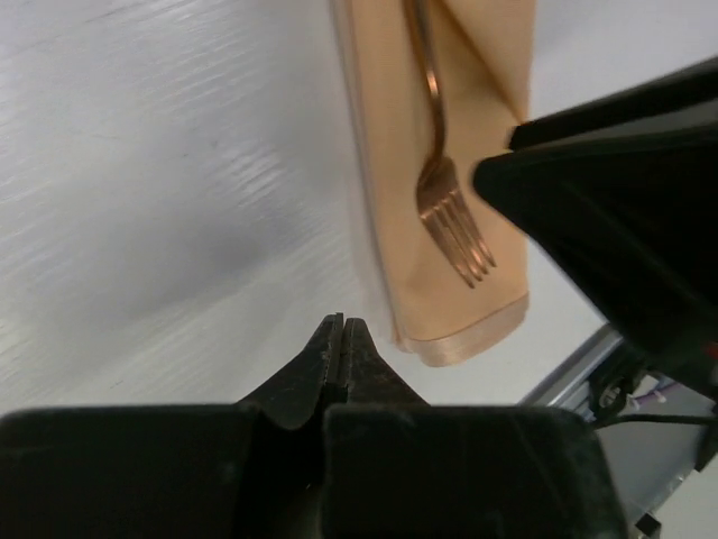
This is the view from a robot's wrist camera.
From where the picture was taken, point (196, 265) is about 6.2 inches away.
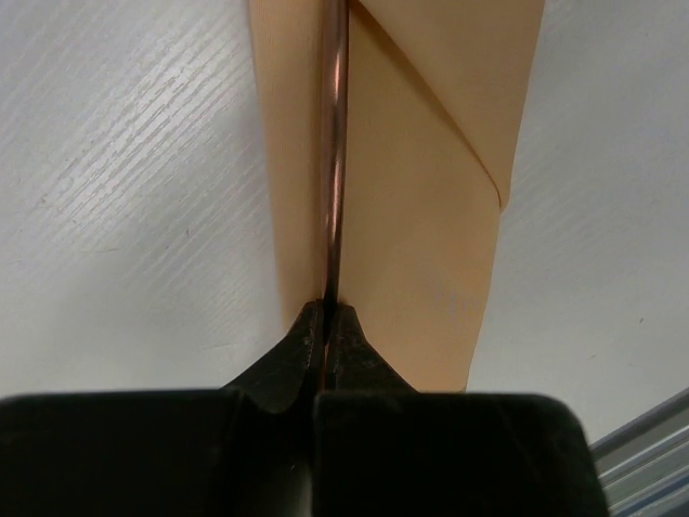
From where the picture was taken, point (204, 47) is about 5.2 inches away.
